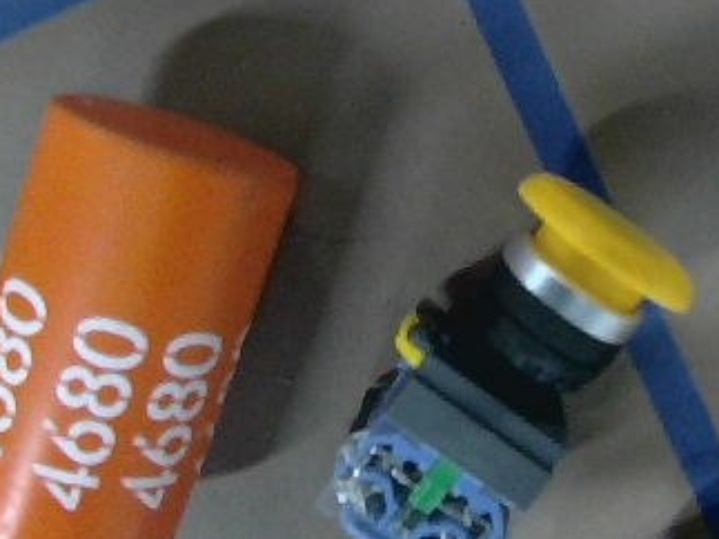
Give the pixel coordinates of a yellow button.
(510, 377)

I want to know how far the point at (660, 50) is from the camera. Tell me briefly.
The range from the camera to the point at (660, 50) is 20 centimeters.

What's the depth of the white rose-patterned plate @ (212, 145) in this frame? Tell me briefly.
This photo doesn't show any white rose-patterned plate.

